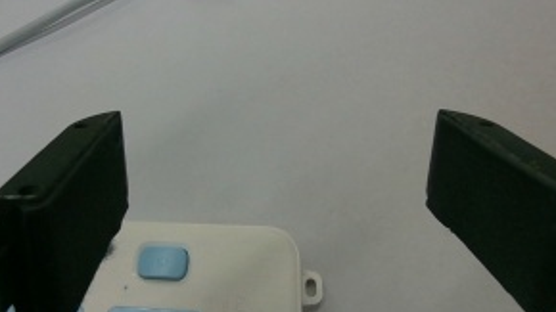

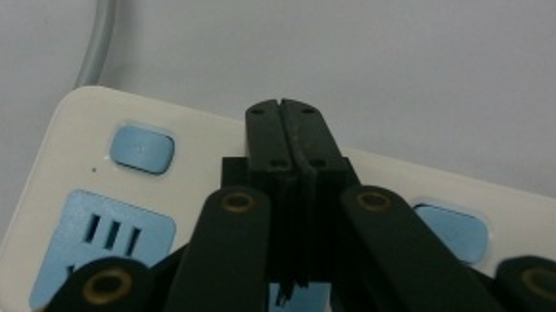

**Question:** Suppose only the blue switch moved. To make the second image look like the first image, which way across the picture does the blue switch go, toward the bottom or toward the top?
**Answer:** Toward the bottom

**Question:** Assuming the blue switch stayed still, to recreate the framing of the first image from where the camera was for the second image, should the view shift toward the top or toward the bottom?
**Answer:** Toward the top

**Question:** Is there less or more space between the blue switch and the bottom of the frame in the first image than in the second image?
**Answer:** Less

